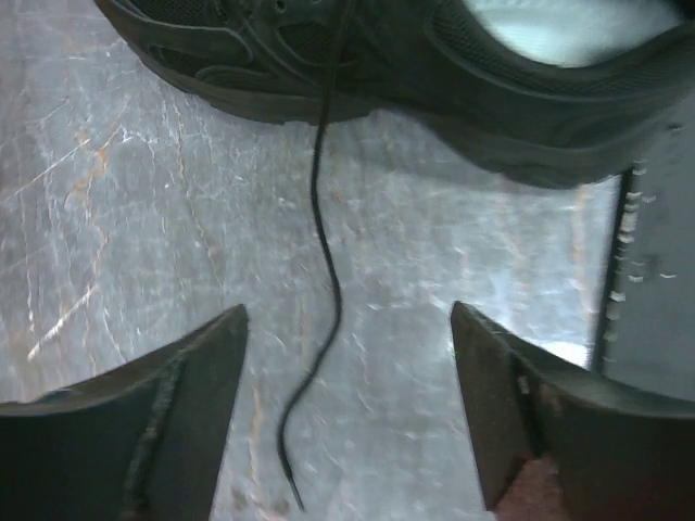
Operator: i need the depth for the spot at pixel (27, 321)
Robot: 10.4 inches.
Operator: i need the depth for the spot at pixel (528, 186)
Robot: 9.1 inches.
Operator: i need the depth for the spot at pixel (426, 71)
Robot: 6.0 inches.
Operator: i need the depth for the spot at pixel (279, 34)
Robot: 6.4 inches.
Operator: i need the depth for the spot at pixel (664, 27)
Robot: 6.6 inches.
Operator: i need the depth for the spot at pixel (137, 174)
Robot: 10.0 inches.
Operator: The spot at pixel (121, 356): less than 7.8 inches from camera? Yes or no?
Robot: No.
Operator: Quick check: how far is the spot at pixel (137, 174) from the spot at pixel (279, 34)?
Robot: 5.5 inches.
